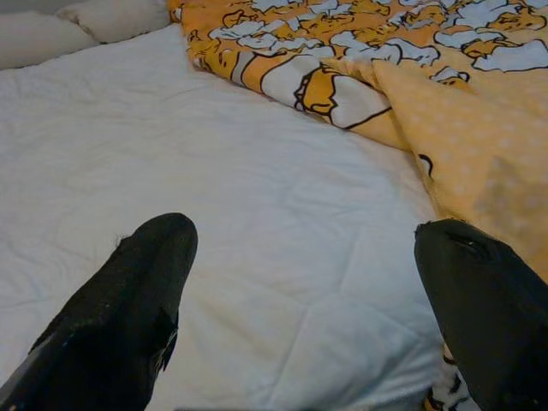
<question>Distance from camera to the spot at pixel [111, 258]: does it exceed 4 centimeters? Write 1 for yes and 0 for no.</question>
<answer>1</answer>
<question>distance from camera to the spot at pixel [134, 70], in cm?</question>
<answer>Roughly 84.1 centimeters.</answer>
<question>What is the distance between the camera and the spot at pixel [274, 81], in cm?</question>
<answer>Maybe 62.8 centimeters.</answer>
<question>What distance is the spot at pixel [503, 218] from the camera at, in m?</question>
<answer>Estimated at 0.357 meters.</answer>
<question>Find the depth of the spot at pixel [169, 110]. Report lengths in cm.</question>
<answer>The spot at pixel [169, 110] sits about 64.6 centimeters away.</answer>
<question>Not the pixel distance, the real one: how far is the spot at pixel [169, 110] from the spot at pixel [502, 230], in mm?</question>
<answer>~556 millimeters</answer>
